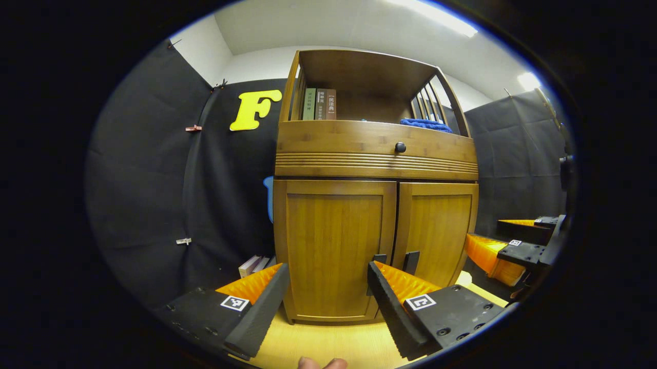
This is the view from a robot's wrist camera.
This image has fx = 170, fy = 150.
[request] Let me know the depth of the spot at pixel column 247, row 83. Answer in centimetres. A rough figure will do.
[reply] 79 cm
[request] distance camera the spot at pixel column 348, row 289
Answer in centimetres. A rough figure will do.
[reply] 36 cm
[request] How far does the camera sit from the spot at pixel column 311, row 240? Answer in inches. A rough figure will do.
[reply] 14 in
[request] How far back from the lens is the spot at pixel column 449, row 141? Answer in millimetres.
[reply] 350 mm
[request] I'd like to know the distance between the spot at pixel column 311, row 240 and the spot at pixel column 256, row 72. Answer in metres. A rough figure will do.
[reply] 1.28 m
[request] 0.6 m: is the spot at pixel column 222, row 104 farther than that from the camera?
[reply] Yes
